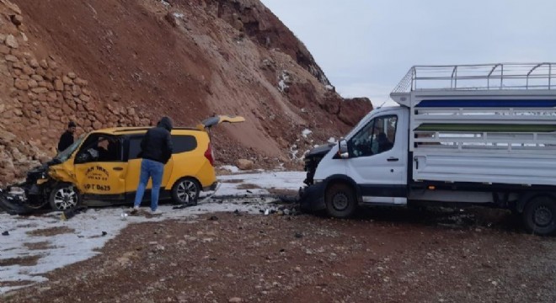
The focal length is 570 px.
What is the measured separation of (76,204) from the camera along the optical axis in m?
11.3

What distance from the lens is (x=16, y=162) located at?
15461mm

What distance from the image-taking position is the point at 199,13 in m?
35.0

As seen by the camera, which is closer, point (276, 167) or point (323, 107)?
point (276, 167)

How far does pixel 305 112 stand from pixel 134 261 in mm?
29746

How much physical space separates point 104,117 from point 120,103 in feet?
4.08

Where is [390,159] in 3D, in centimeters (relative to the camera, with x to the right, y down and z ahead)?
(206, 15, 1052)

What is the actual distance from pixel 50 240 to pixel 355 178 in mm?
5346

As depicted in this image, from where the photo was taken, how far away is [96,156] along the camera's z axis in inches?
455

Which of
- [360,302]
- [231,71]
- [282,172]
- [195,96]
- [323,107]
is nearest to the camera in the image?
[360,302]

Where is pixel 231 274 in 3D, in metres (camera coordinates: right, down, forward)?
(-0.57, 1.49, 6.95)

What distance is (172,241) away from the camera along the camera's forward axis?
8672 millimetres

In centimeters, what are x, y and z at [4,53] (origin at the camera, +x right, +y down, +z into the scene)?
(-881, -316, 1848)

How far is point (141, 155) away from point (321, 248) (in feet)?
15.5

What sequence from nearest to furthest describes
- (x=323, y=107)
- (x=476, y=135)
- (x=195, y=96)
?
(x=476, y=135) → (x=195, y=96) → (x=323, y=107)

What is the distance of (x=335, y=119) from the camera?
128 feet

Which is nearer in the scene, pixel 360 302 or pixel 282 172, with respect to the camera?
pixel 360 302

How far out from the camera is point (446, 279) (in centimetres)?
707

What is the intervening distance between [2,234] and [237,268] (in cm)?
427

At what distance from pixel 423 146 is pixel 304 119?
83.3ft

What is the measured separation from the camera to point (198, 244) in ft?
27.8

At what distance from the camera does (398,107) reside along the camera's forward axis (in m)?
10.6

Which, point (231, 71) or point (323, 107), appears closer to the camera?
point (231, 71)
